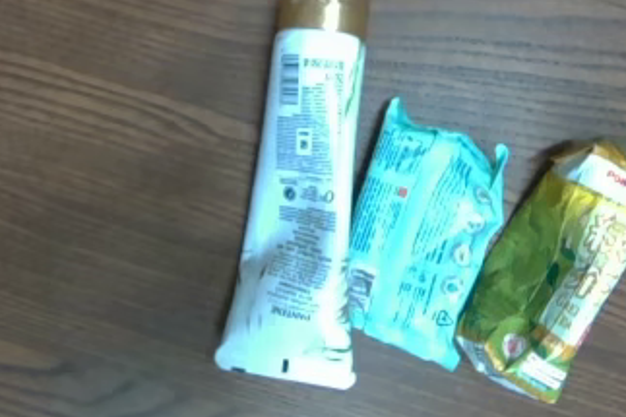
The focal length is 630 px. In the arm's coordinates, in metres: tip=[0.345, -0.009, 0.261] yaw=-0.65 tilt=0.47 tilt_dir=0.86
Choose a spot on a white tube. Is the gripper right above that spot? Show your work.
White tube: pixel (287, 324)
Where the gripper would land: (284, 234)
Offset right in the image ≈ 0.002 m
Offset up in the image ≈ -0.047 m
Image right, in the arm's axes = (cos(yaw), sin(yaw)) = (cos(-0.65), sin(-0.65)) = (0.796, -0.605)
Image up, in the arm's axes = (-sin(yaw), cos(yaw)) = (0.605, 0.796)
Move = offset right · image right + offset up · image up = 0.002 · (0.796, -0.605) + (-0.047) · (0.605, 0.796) = (-0.027, -0.039) m
Target = tip + move = (0.345, -0.009) + (-0.027, -0.039) = (0.318, -0.048) m
Distance to move = √((-0.027)² + (-0.039)²) = 0.047 m
Lined up (within 0.02 m)? 0.047 ≥ 0.02, so no
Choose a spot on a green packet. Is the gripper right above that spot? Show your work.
Green packet: pixel (429, 208)
Where the gripper would land: (284, 234)
Offset right in the image ≈ 0.079 m
Offset up in the image ≈ 0.014 m
Image right, in the arm's axes = (cos(yaw), sin(yaw)) = (cos(-0.65), sin(-0.65)) = (0.796, -0.605)
Image up, in the arm's axes = (-sin(yaw), cos(yaw)) = (0.605, 0.796)
Move = offset right · image right + offset up · image up = 0.079 · (0.796, -0.605) + 0.014 · (0.605, 0.796) = (0.071, -0.037) m
Target = tip + move = (0.345, -0.009) + (0.071, -0.037) = (0.416, -0.046) m
Distance to move = √(0.071² + (-0.037)²) = 0.080 m
Lined up (within 0.02 m)? 0.080 ≥ 0.02, so no
